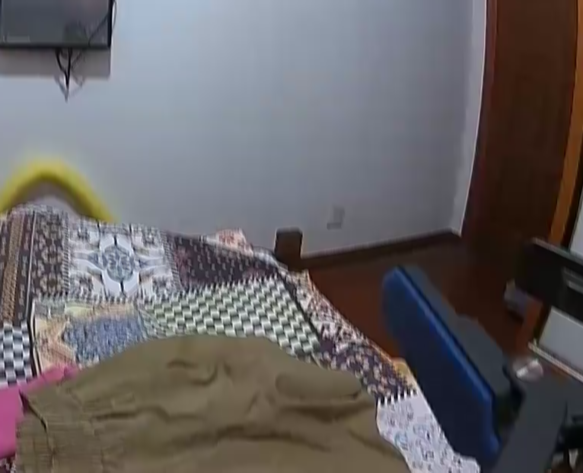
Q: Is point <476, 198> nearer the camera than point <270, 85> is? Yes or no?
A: no
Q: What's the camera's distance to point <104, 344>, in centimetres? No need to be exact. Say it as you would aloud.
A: sixty-two centimetres
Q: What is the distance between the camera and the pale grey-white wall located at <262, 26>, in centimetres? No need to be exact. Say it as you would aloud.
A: one hundred sixty-nine centimetres
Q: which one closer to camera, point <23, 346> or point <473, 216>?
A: point <23, 346>
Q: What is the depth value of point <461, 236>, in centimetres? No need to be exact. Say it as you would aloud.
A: two hundred sixty centimetres
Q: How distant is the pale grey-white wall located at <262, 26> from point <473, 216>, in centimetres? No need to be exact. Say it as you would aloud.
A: one hundred fifty-seven centimetres
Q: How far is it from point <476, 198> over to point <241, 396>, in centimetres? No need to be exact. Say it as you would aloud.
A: two hundred twenty-five centimetres
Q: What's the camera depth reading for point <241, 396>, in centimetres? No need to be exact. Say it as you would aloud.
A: fifty-two centimetres
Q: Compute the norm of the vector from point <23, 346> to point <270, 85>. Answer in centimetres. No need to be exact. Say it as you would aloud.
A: one hundred forty-seven centimetres
